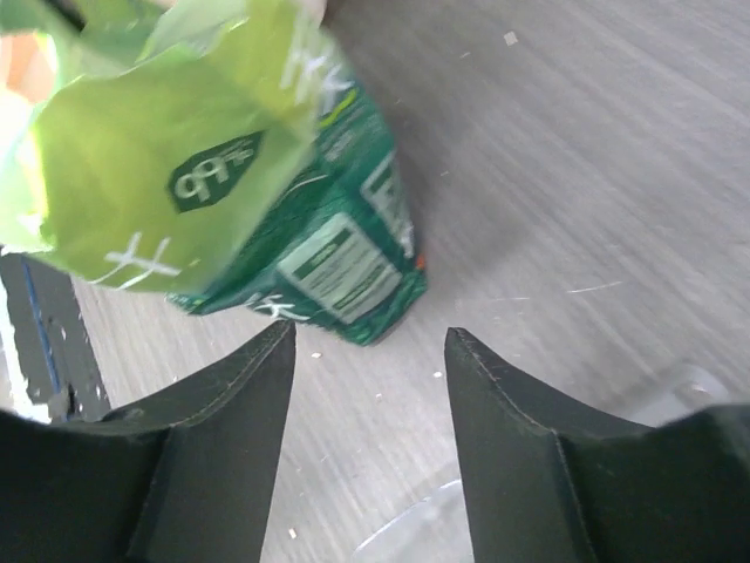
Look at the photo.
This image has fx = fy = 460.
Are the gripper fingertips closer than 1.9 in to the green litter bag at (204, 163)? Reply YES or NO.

NO

